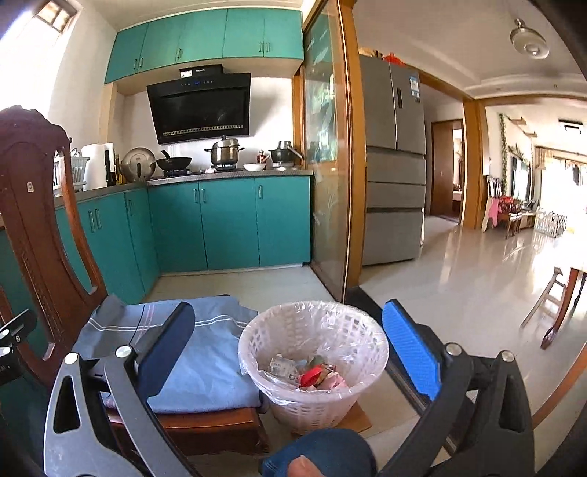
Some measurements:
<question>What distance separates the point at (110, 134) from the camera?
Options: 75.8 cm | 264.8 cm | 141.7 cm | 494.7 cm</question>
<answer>141.7 cm</answer>
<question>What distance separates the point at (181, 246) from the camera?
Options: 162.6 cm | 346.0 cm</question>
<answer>162.6 cm</answer>
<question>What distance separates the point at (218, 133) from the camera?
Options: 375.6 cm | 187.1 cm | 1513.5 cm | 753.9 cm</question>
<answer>187.1 cm</answer>
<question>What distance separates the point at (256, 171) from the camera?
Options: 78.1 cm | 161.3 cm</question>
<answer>161.3 cm</answer>
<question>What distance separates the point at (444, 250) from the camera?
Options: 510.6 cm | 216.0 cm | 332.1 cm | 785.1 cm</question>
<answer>216.0 cm</answer>
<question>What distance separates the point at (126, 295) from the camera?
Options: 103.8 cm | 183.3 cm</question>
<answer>103.8 cm</answer>
